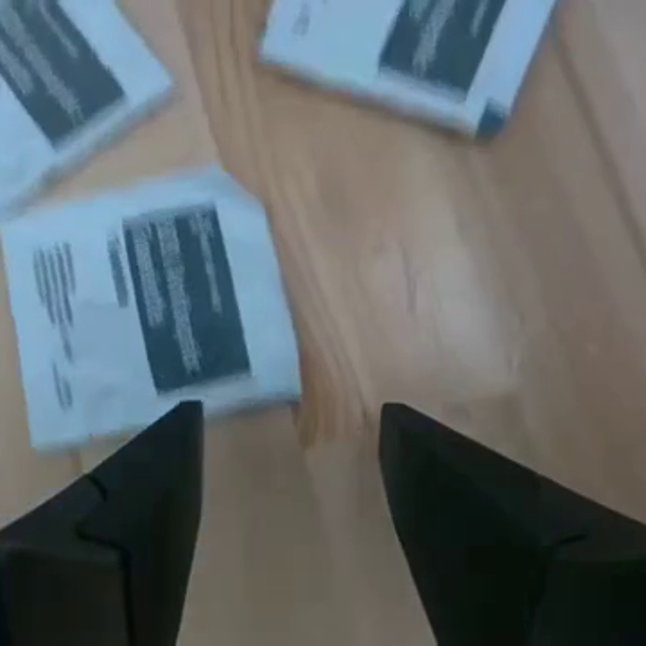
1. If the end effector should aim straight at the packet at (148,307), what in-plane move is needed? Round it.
Left by 3 cm, up by 2 cm
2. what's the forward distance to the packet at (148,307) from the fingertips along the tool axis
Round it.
2 cm
